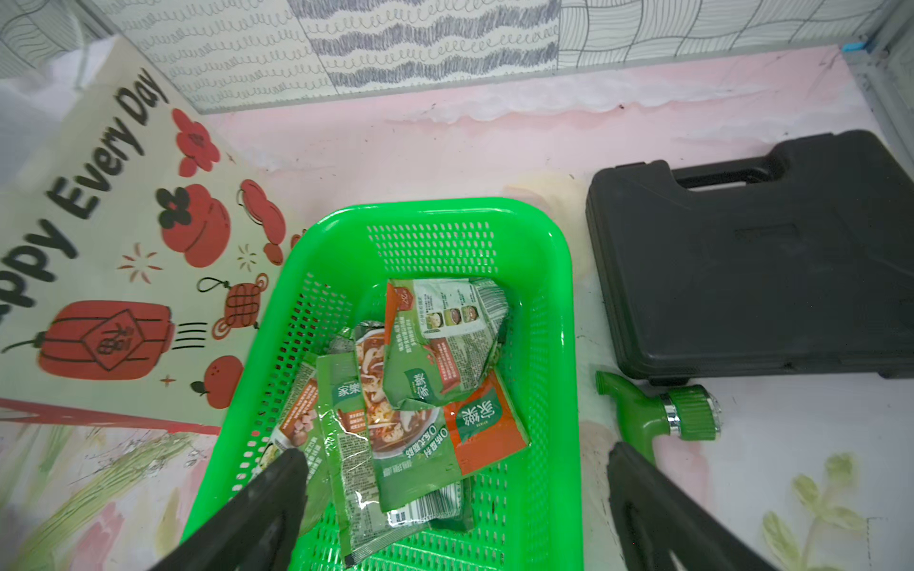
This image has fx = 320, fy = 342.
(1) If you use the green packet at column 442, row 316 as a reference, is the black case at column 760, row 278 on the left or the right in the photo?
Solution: right
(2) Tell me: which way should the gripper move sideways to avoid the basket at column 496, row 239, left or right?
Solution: left
